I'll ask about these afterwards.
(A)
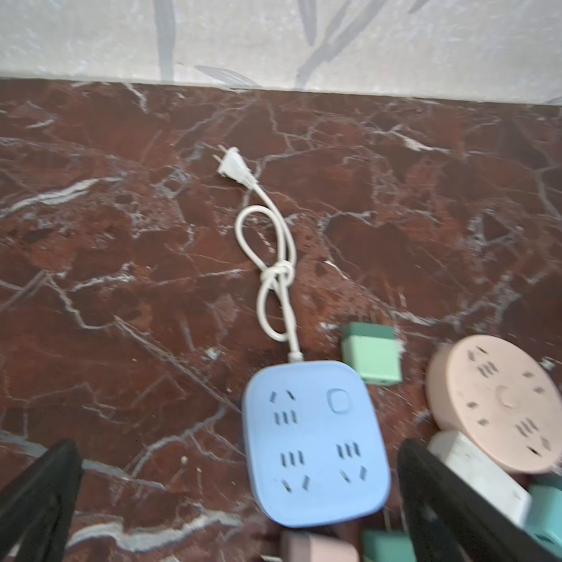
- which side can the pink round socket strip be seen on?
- Right.
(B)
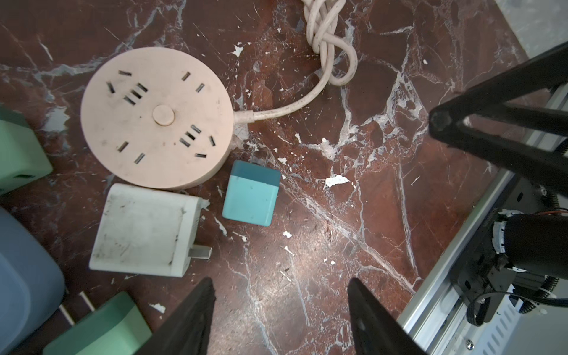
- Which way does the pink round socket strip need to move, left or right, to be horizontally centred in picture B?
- Right.
